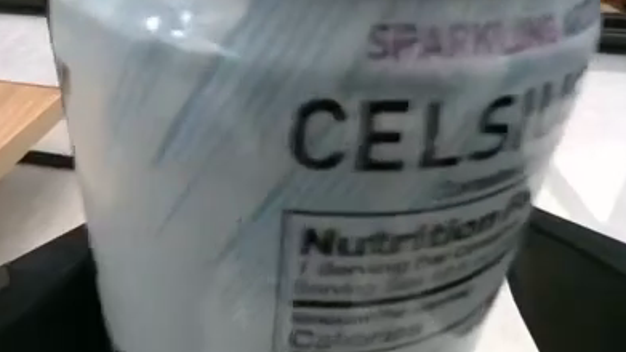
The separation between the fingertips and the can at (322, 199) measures 5.6 cm.
